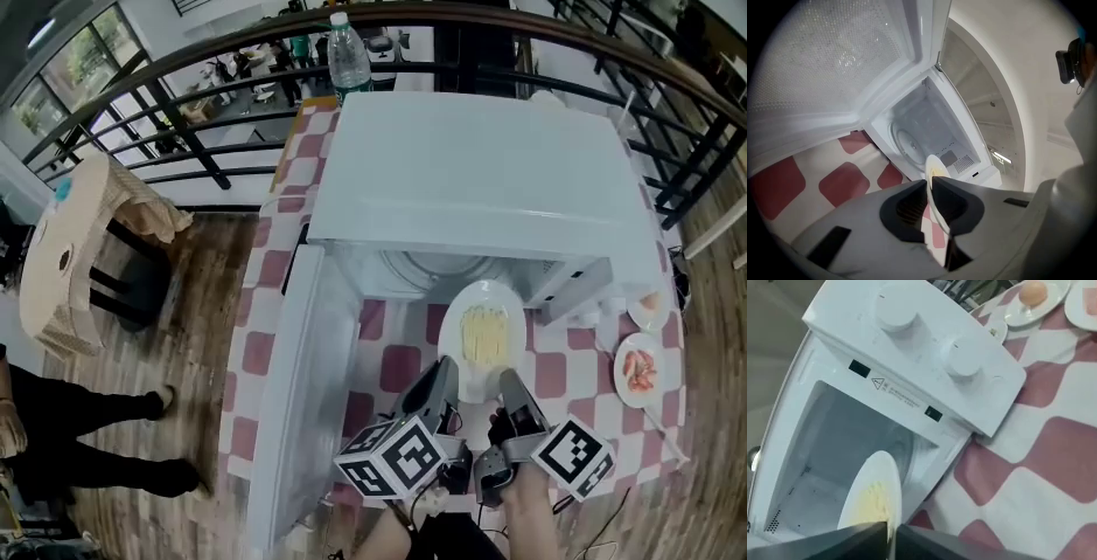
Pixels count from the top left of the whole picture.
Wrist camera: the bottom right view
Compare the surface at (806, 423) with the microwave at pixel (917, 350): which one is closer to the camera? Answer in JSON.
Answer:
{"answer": "microwave at pixel (917, 350)"}
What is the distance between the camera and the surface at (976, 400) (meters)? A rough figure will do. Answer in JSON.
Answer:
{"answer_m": 0.18}
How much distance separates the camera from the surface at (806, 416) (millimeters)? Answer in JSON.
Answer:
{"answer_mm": 177}
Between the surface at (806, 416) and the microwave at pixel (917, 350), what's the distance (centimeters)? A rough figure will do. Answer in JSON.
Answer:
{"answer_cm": 15}
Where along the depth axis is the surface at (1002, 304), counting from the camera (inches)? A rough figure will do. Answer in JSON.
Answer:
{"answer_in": 15}
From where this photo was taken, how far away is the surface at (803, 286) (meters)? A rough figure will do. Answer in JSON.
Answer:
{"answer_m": 2.26}
